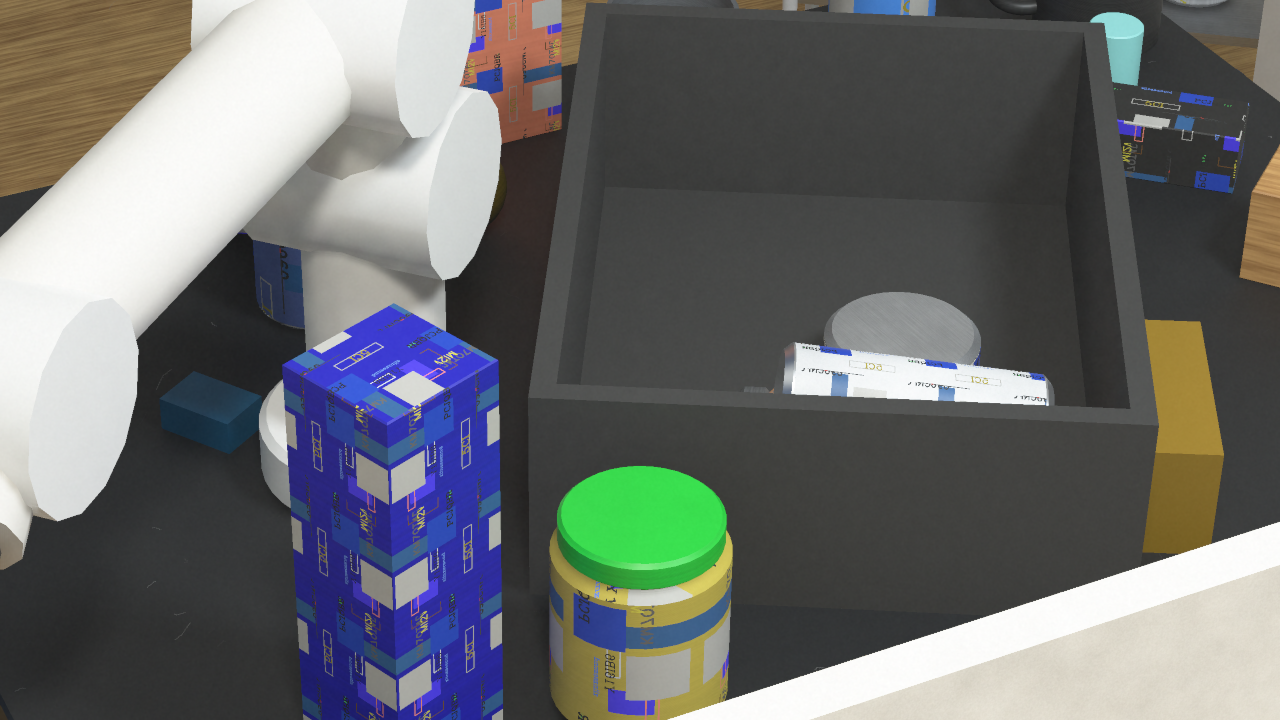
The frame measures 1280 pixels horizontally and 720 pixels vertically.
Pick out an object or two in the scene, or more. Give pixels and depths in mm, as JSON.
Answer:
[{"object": "block", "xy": [1182, 441], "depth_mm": 1591}]

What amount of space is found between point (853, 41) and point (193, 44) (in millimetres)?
497

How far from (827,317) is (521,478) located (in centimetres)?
22.6

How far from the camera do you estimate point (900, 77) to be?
72.69 inches

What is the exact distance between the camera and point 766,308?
179.3 cm

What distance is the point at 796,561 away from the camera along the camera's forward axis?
1562 mm

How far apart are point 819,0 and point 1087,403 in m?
1.412

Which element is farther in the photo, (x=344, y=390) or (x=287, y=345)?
(x=287, y=345)

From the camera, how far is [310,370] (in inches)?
53.71

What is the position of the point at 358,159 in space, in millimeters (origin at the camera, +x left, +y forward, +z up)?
(134, 1511, 96)

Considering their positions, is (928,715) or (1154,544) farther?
(1154,544)

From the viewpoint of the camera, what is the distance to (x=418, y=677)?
1424 millimetres

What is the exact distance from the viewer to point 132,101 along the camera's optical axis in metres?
3.515

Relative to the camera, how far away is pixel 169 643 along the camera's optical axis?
60.91 inches

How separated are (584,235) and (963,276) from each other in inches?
9.70

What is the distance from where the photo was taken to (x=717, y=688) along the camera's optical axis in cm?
149.2

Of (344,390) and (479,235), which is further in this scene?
(479,235)

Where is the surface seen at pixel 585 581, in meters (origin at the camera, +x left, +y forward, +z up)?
(0.025, 1.445, -0.101)
